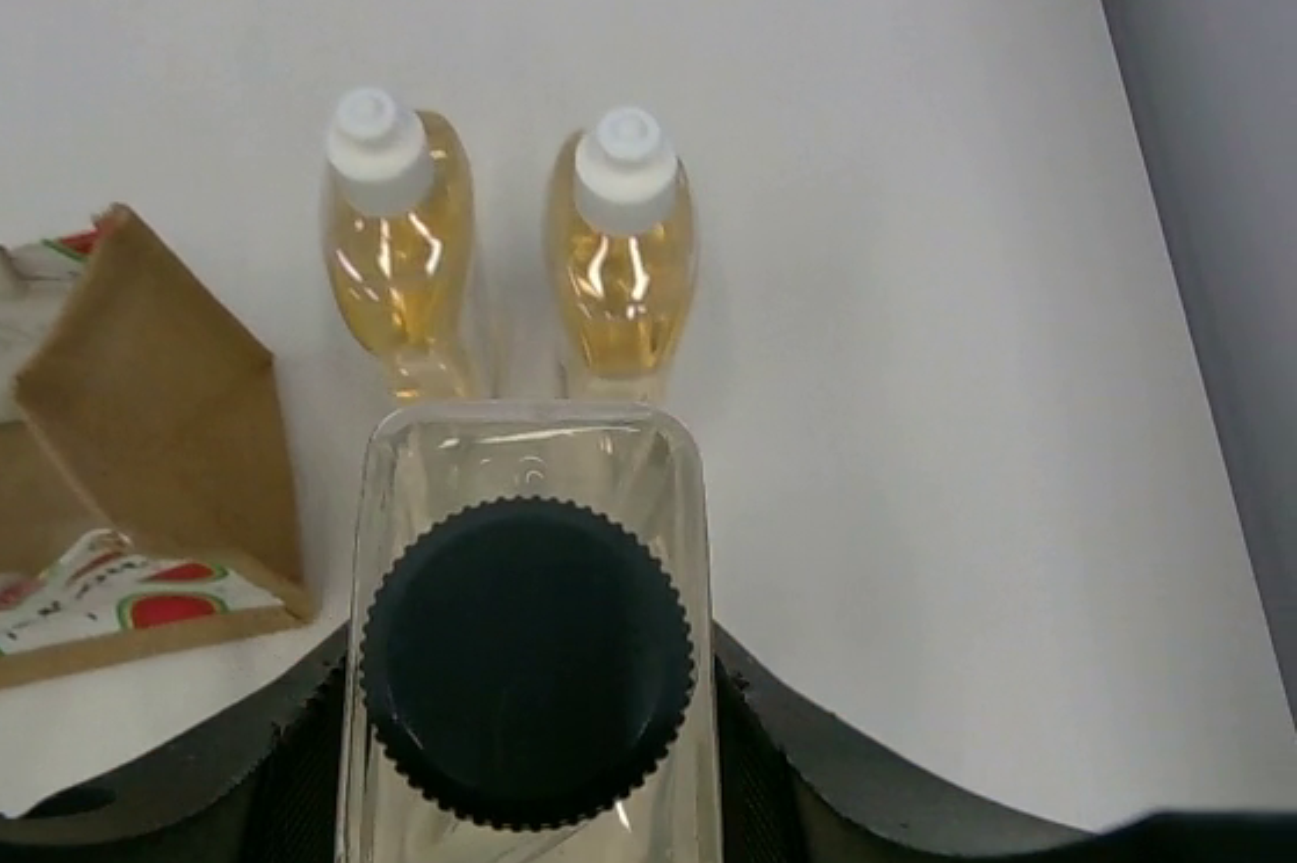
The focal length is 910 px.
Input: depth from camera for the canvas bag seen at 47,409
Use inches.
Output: 11.1 in
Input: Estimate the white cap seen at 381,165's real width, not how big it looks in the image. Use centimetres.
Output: 2.9 cm
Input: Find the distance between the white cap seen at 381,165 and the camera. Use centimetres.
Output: 26.6 cm
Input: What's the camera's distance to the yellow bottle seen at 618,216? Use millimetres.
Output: 271 mm
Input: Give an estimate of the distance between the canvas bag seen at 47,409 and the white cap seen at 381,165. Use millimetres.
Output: 129 mm
